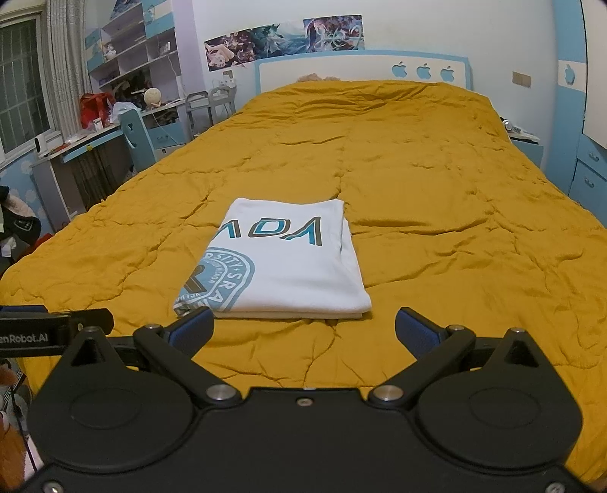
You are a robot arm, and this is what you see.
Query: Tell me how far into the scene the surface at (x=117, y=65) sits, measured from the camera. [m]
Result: 1.63
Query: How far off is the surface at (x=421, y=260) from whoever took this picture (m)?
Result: 0.39
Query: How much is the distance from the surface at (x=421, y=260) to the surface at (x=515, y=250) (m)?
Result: 0.18
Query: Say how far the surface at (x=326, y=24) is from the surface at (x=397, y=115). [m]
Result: 0.86
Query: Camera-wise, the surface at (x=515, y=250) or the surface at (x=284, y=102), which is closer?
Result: surface at (x=515, y=250)
